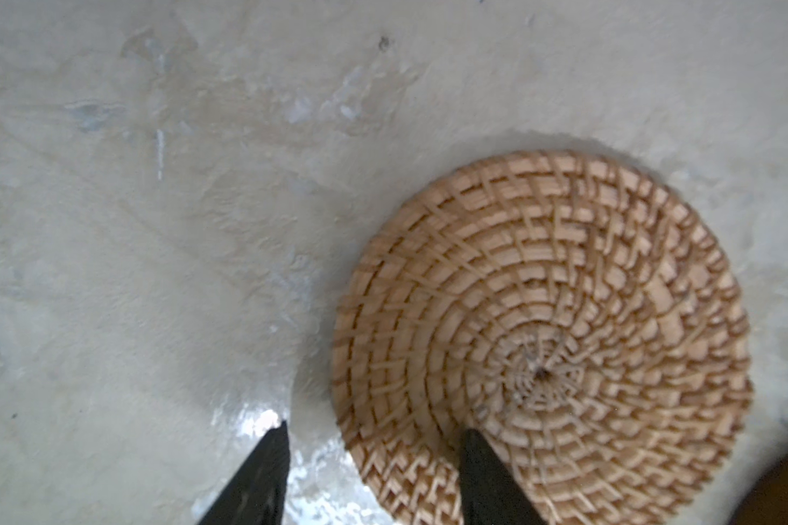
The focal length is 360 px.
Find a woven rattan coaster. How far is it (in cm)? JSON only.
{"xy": [541, 315], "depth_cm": 9.1}
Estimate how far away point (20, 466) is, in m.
0.109
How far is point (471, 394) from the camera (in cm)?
9.5
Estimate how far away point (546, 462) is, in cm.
9.7
